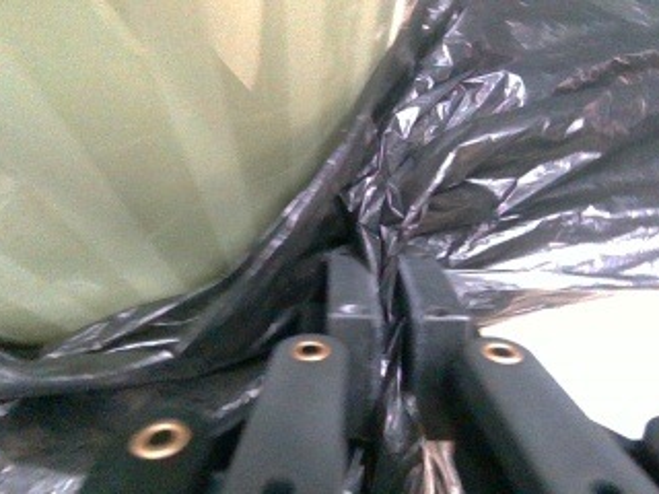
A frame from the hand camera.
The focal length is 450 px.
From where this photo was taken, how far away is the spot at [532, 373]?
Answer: The spot at [532, 373] sits about 6.4 centimeters away.
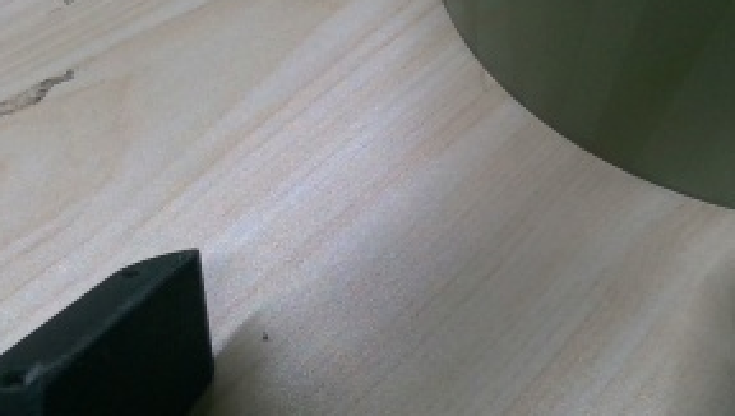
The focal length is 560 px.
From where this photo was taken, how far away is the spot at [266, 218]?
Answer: The spot at [266, 218] sits about 11.3 centimeters away.
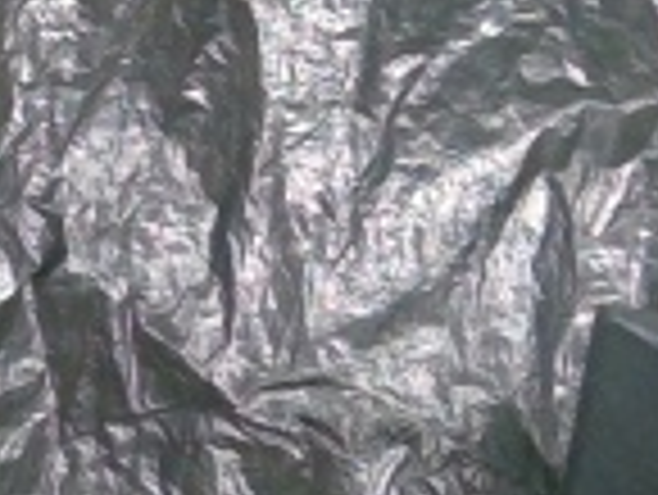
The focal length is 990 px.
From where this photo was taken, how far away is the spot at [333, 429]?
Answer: The spot at [333, 429] sits about 12.7 centimeters away.
